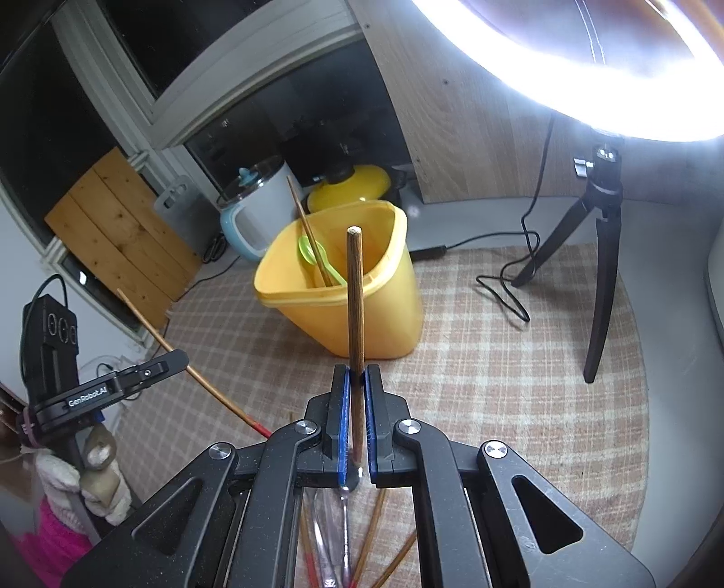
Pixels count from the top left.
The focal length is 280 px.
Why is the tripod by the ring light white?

The tripod by the ring light is actually black, not white.

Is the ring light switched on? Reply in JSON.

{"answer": "yes"}

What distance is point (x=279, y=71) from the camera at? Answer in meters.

0.377 m

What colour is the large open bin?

The bin is yellow.

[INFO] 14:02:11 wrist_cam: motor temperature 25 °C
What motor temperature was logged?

The logged motor temperature was 25 °C.

